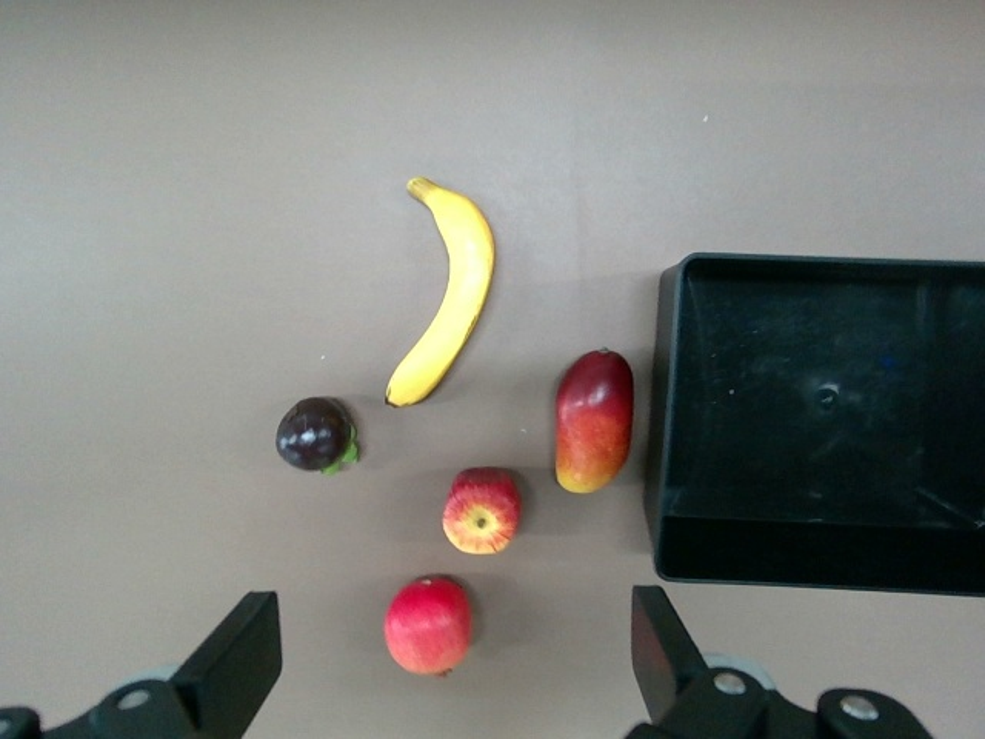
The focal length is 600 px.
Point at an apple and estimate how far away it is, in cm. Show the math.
Pixel: (482, 508)
Opposite edges: (481, 468), (481, 555)
Size in the image = 555 - 468 = 87 px
True size: about 7.0 cm
Depth = focal length * true size / size in the image = 600 * 7.0 / 87 = 48.3 cm
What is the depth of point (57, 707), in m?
0.613
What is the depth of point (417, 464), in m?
0.542
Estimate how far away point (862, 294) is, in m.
0.492
